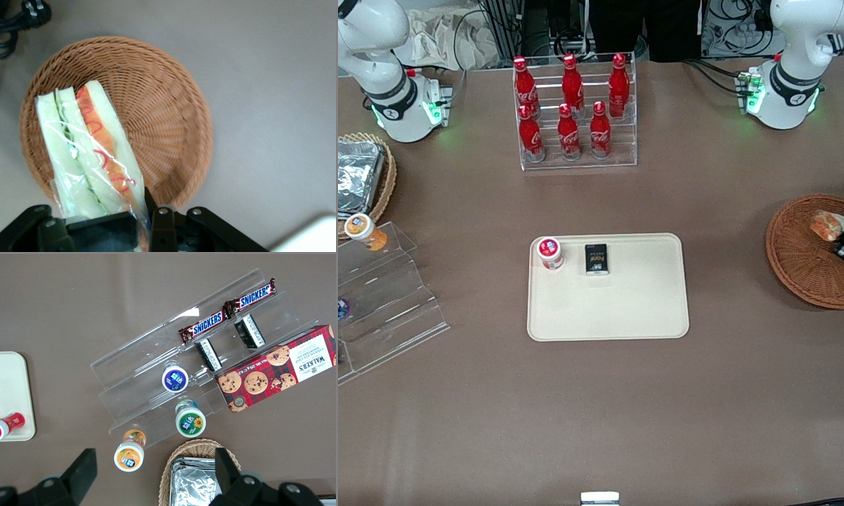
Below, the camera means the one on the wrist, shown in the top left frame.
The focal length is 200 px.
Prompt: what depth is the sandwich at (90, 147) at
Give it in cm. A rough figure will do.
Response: About 14 centimetres.

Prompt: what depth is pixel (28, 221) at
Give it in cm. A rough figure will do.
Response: About 10 centimetres.

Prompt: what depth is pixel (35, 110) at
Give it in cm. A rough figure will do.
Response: About 31 centimetres.

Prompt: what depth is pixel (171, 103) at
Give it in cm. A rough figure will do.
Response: About 33 centimetres.

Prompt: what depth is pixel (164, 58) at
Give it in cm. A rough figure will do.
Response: About 28 centimetres.

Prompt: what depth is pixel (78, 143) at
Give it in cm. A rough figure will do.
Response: About 14 centimetres.

